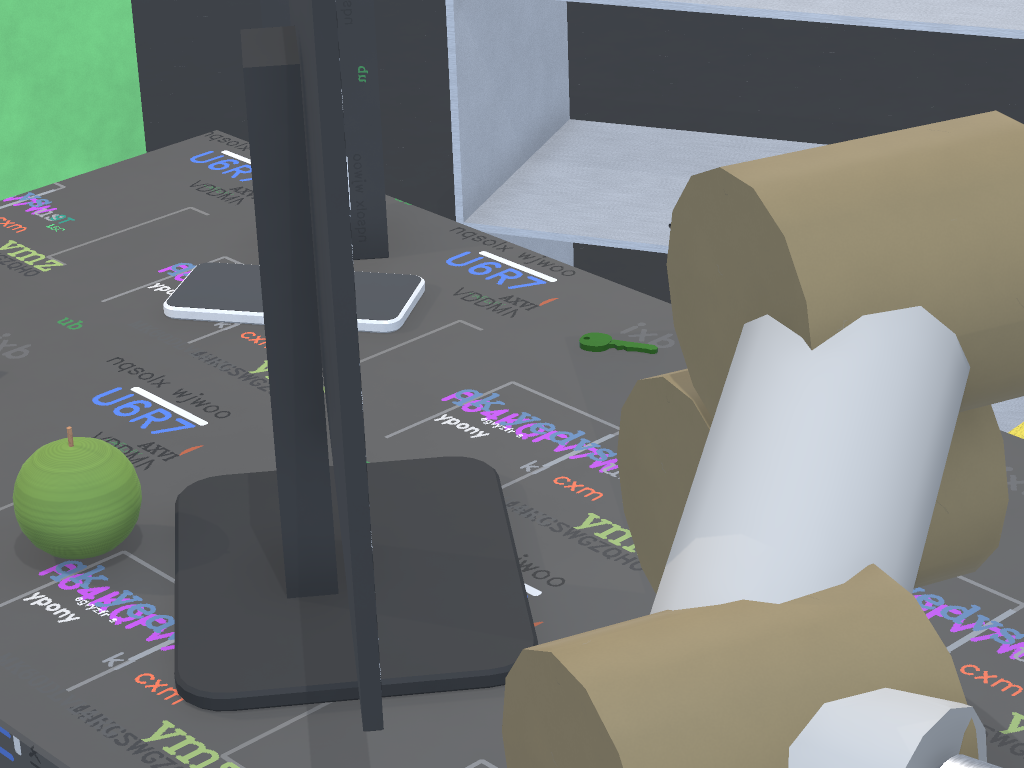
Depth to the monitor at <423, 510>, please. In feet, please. 4.4
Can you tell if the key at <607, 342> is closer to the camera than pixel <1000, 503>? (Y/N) N
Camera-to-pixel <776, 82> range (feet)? 12.5
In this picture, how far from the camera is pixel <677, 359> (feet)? 5.0
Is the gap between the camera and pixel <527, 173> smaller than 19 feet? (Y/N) Y
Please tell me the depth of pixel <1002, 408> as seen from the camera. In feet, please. 9.2
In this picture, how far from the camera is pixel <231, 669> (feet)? 4.0
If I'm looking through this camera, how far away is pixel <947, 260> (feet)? 3.0
